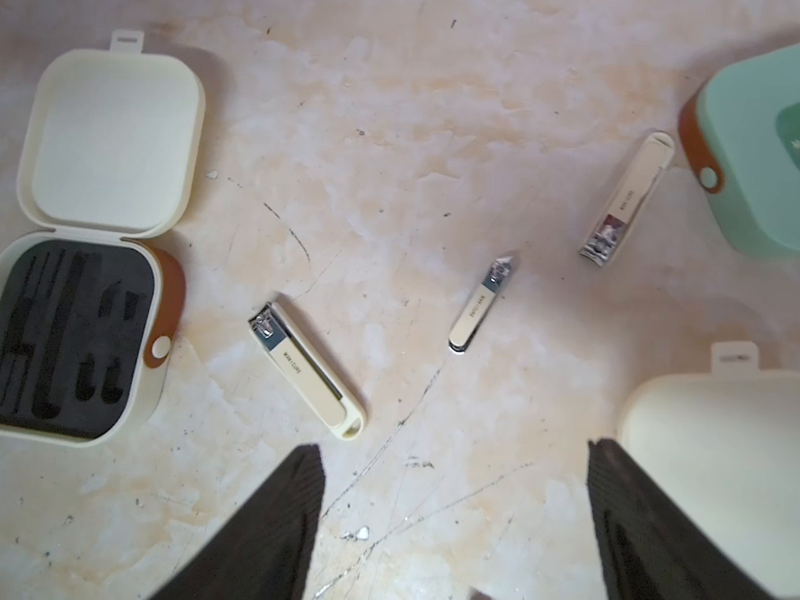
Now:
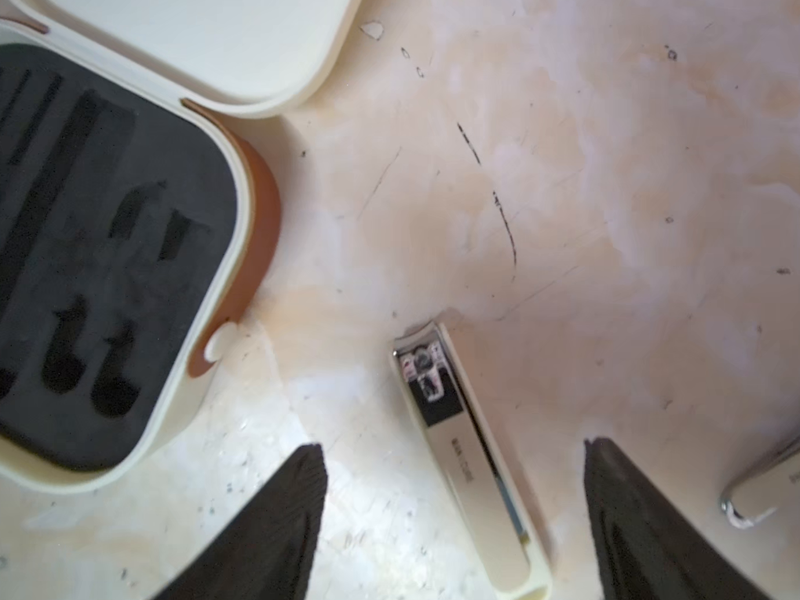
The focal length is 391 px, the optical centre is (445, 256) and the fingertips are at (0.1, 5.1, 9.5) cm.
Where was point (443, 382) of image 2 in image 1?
[272, 326]
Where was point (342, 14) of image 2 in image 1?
[185, 171]
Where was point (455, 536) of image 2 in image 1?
[309, 413]
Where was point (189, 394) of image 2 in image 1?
[150, 378]
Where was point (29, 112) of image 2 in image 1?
[51, 271]
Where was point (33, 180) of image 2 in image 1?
[58, 302]
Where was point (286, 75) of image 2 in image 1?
[166, 209]
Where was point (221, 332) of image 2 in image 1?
[159, 340]
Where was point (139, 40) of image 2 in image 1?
[96, 219]
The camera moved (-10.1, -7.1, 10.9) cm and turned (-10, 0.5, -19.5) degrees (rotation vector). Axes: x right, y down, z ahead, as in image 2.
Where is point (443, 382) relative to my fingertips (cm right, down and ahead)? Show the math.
Match in image 1: (272, 326)
Lens distortion: small
Corrected for the turn = (272, 326) rotated by (10, -0.5, 19.5) degrees = (266, 196)
Parallax in y = 196 − 382 = -186 px
Pixels from centre = 196 − 256 = -60 px
Depth = (focal length × move down − pixels from centre × move ahead) ÷ parallax = (391 × (-7.1) − (-60) × 10.9) ÷ (-186) = (-2776.1 − (-654)) ÷ (-186) = -2122.1 ÷ (-186) = 11.4 cm
Right of the camera ≈ -0.1 cm
Down from the camera ≈ 3.4 cm
Offset = (right, down, depth) − fingertips = (-0.1, 3.4, 11.4) − (0.1, 5.1, 9.5) = (-0.2, -1.7, 1.9) cm
Would closing now pinch that exact spot? no
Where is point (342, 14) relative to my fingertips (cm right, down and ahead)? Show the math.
Match in image 1: (185, 171)
Lens distortion: small
Corrected for the turn = (185, 171) rotated by (10, -0.5, 19.5) degrees = (219, 4)
Parallax in x = 219 − 342 = -123 px
Pixels from centre = 219 − 445 = -226 px
Depth = (focal length × move right − pixels from centre × move ahead) ÷ parallax = (391 × (-10.1) − (-226) × 10.9) ÷ (-123) = (-3949.1 − (-2463.4)) ÷ (-123) = -1485.7 ÷ (-123) = 12.1 cm
Right of the camera ≈ -3.2 cm
Down from the camera ≈ -7.0 cm
Offset = (right, down, depth) − fingertips = (-3.2, -7.0, 12.1) − (0.1, 5.1, 9.5) = (-3.3, -12.1, 2.6) cm
Would closing now pinch that exact spot? no
